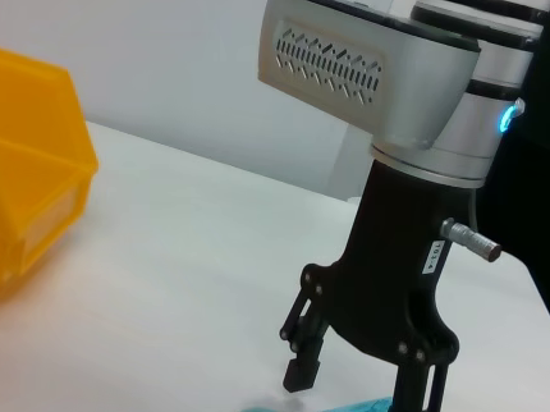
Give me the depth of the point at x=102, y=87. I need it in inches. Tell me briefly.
The point at x=102, y=87 has a depth from the camera of 31.9 inches.
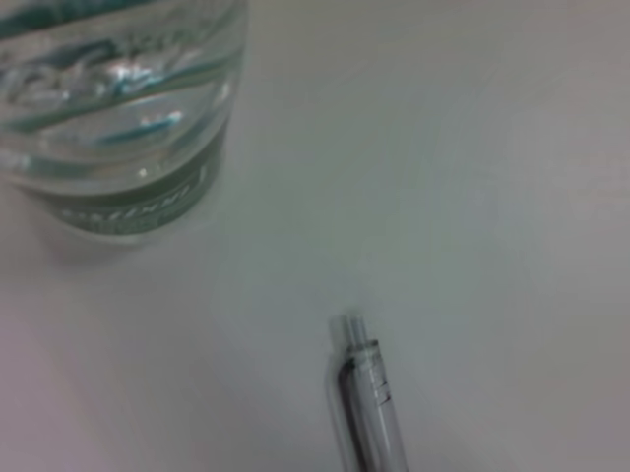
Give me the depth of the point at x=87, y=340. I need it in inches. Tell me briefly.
The point at x=87, y=340 has a depth from the camera of 7.4 inches.
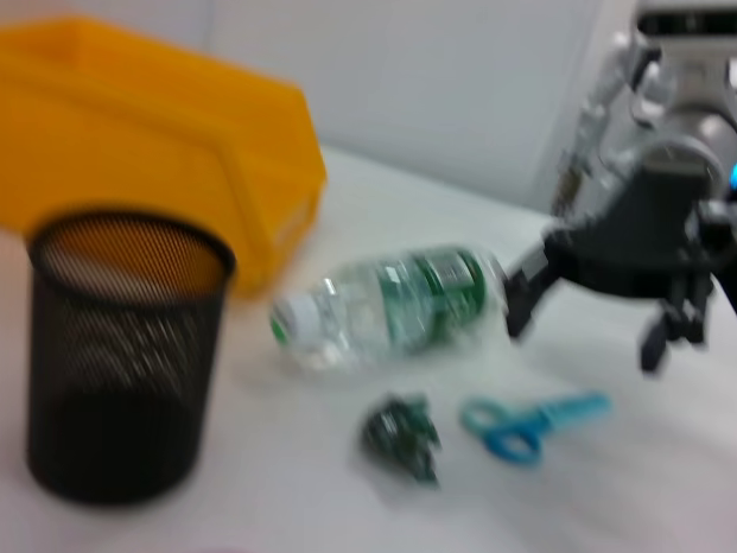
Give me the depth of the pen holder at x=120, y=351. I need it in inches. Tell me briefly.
The pen holder at x=120, y=351 has a depth from the camera of 10.9 inches.
